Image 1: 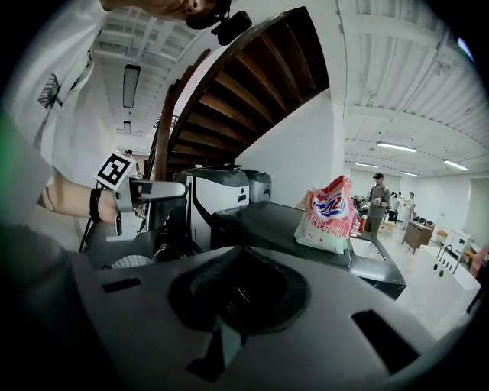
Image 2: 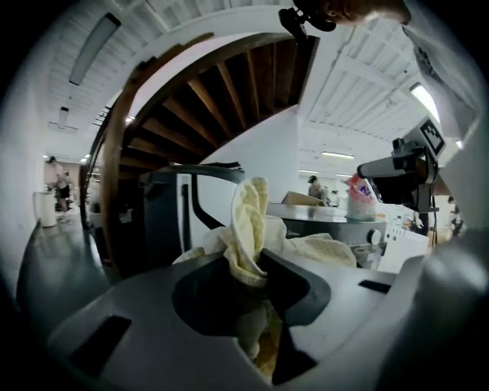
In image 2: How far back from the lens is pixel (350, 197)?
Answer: 44.1 cm
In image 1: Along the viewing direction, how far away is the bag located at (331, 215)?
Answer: 29.2 cm
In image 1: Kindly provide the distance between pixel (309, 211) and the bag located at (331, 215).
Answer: 7.3 cm
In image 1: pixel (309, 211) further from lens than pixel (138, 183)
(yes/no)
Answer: yes
